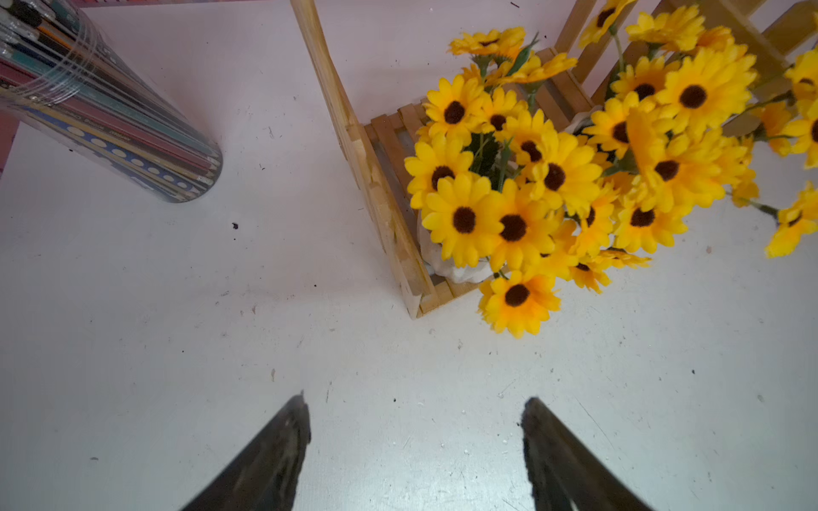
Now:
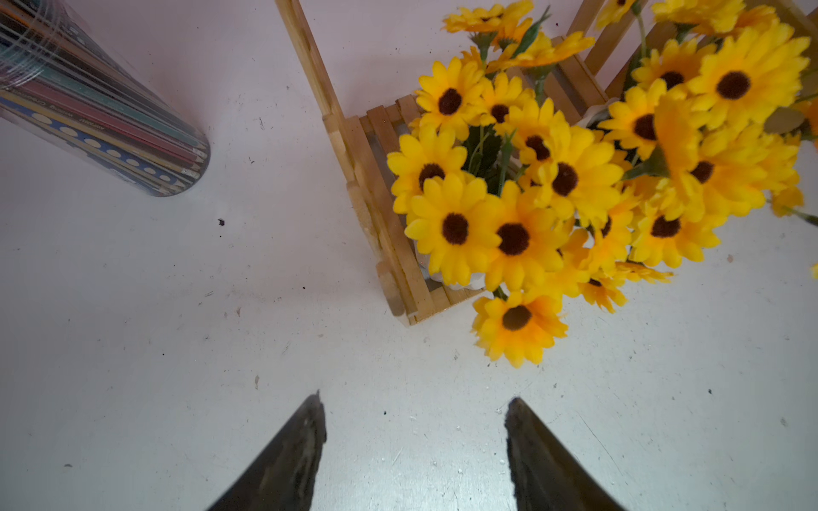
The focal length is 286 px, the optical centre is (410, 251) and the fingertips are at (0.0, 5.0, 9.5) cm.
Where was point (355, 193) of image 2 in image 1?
[377, 192]
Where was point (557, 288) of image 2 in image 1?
[551, 271]
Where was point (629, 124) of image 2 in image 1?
[609, 130]
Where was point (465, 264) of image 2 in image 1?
[473, 248]
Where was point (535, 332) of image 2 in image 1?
[533, 307]
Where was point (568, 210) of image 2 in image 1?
[558, 202]
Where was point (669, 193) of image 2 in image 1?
[643, 188]
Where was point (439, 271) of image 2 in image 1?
[450, 257]
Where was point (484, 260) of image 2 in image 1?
[490, 245]
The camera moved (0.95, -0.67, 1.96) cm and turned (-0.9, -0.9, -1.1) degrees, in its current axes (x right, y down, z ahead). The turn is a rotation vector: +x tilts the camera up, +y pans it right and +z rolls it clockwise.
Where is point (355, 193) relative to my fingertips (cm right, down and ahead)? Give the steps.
In image 1: (377, 192)
Lens distortion: small
Without the rotation = (377, 192) rotated by (0.9, 0.9, 1.1) degrees = (383, 187)
Shift in x = 383 − 355 = 28 px
Pixels from centre = 383 − 410 = -27 px
Depth = (focal length × move right − pixels from centre × move ahead) ÷ shift = (286 × 0.95 − (-27) × 1.96) ÷ 28 = (271.7 − (-52.92)) ÷ 28 = 324.62 ÷ 28 = 11.6 cm
Right of the camera ≈ -2.2 cm
Down from the camera ≈ -2.2 cm
Offset = (right, down, depth) − fingertips = (-2.2, -2.2, 11.6) − (0.0, 5.0, 9.5) = (-2.2, -7.2, 2.1) cm
Between the fingers? no
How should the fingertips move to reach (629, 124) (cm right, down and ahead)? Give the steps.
In image 1: (609, 130)
Lens distortion: small
Without the rotation = (609, 130) rotated by (0.9, 0.9, 1.1) degrees = (620, 127)
Shift in x = 620 − 629 = -9 px, too small to triangulate
Estimated depth ≈ 13.3 cm
Right of the camera ≈ 10.2 cm
Down from the camera ≈ -5.5 cm
Offset = (right, down, depth) − fingertips = (10.2, -5.5, 13.3) − (0.0, 5.0, 9.5) = (10.2, -10.5, 3.8) cm
Between the fingers? no
